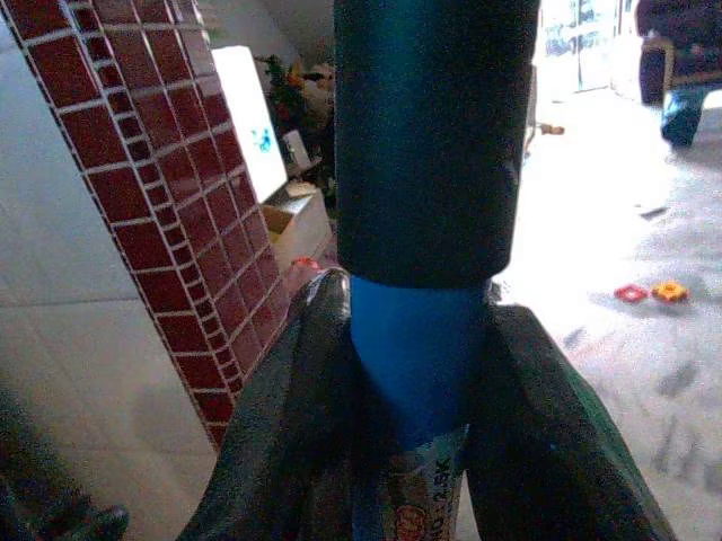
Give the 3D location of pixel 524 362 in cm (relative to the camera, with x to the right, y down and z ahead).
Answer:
(2.3, 1.4, 6.6)

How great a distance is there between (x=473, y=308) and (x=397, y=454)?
0.028m

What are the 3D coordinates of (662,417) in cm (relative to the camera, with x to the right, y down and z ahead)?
(65.4, 33.1, 99.9)

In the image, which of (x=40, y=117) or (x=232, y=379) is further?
(x=232, y=379)

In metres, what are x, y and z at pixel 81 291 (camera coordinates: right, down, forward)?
(-0.294, 0.027, 0.477)

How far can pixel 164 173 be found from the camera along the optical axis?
0.396 metres

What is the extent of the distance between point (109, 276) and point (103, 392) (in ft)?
0.624

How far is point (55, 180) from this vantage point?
0.412 meters

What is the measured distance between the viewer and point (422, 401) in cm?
7.0

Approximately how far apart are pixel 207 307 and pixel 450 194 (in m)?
0.415

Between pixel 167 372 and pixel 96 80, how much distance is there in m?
0.300

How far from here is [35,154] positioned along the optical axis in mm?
403

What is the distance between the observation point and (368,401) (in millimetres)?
72

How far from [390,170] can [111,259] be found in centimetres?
45.6

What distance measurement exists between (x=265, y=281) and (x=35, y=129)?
0.269 meters

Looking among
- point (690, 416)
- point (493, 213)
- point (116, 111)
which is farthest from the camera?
point (690, 416)

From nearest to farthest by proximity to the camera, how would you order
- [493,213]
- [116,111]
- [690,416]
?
[493,213]
[116,111]
[690,416]

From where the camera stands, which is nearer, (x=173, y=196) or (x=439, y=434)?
(x=439, y=434)

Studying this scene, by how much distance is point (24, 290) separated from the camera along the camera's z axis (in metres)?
0.505

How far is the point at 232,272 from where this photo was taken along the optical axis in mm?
485

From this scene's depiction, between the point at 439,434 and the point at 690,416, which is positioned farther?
the point at 690,416

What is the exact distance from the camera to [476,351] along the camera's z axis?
70 millimetres

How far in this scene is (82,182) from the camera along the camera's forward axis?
0.404 metres
